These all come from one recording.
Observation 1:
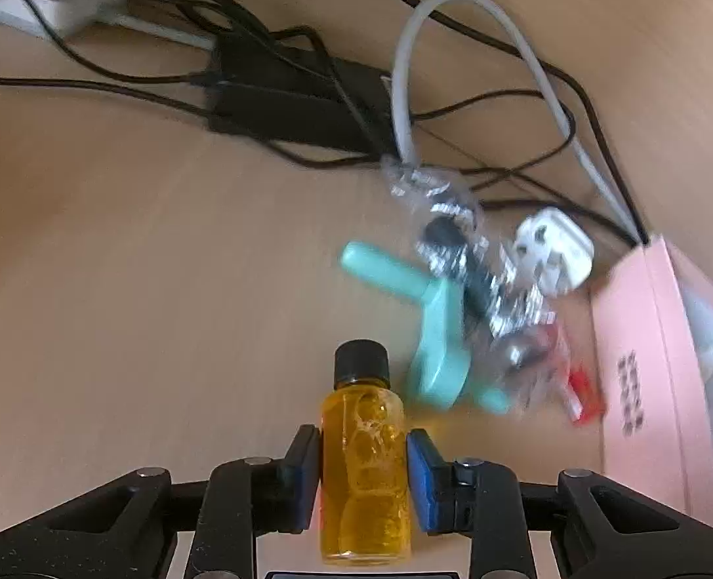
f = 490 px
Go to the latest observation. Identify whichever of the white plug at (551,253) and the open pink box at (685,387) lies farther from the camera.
The white plug.

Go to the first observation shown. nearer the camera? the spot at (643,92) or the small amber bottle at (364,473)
The small amber bottle at (364,473).

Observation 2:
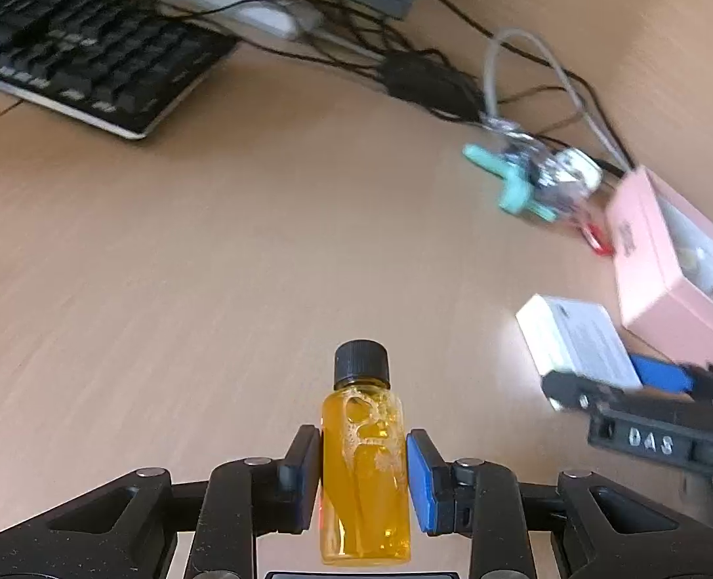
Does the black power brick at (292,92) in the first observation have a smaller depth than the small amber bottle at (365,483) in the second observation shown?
No.

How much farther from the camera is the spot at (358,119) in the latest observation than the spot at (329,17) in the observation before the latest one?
0.126 metres.

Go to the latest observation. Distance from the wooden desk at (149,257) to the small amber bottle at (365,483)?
0.172 metres.

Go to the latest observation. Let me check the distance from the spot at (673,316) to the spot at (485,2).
0.364 metres.

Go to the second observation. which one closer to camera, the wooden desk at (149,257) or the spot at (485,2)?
The wooden desk at (149,257).

